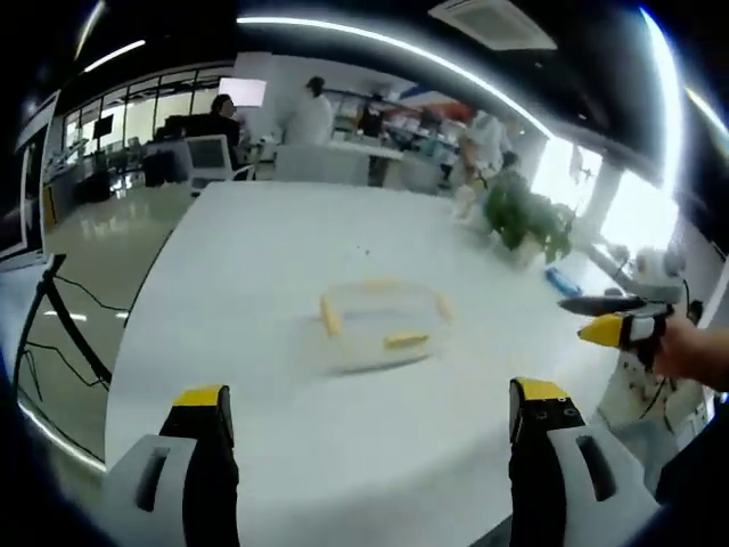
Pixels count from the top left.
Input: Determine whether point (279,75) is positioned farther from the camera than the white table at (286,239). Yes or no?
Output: yes
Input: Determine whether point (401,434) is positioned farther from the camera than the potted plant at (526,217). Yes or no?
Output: no
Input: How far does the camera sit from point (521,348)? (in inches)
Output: 15.9 in
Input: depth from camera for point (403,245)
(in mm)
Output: 651 mm
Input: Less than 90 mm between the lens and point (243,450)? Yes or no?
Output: no
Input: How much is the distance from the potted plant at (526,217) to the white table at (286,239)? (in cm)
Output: 71.9 cm
